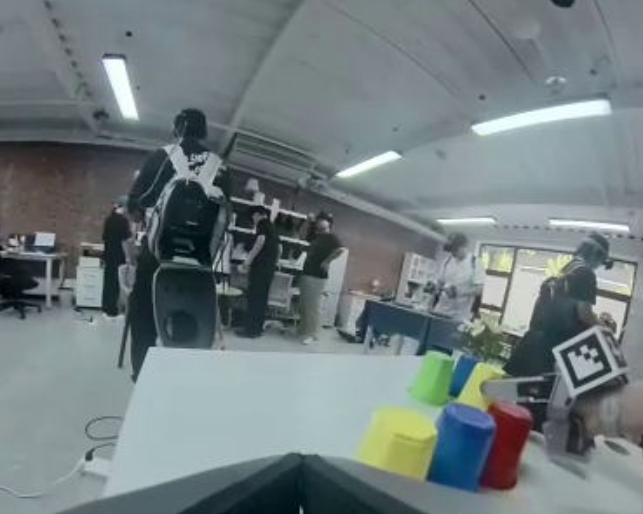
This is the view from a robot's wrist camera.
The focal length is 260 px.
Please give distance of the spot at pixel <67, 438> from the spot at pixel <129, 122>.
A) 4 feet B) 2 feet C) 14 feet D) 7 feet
C
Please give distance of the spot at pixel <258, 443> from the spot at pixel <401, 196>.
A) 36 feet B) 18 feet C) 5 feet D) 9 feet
B
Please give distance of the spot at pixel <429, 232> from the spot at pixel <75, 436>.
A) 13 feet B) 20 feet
B
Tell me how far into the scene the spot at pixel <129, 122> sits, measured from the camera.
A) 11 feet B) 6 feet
A
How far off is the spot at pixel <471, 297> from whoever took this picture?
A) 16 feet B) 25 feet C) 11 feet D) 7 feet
D
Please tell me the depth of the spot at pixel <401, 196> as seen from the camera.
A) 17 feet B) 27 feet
A
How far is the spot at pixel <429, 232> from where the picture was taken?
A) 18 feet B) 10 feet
A
